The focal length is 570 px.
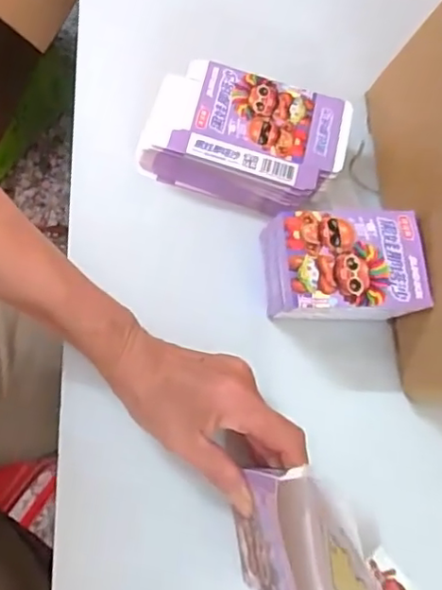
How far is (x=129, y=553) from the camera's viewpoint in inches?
16.95

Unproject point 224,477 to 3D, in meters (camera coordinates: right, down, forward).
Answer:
(-0.004, 0.106, 0.388)

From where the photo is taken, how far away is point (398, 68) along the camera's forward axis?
0.462m

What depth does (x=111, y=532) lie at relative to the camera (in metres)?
0.431

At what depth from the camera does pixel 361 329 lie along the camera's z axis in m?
0.472

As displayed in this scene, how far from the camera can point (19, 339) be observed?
514 millimetres

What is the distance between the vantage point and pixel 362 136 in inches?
20.17

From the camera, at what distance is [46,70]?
41.55 inches

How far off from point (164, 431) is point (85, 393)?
0.076m

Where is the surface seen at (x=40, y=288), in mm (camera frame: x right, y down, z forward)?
(-115, -5, 352)

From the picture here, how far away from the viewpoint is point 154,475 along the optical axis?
434 mm

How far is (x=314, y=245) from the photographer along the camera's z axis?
406mm

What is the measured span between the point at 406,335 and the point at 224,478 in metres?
0.170

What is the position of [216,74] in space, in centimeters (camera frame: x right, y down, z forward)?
(-0.4, -17.9, 44.2)
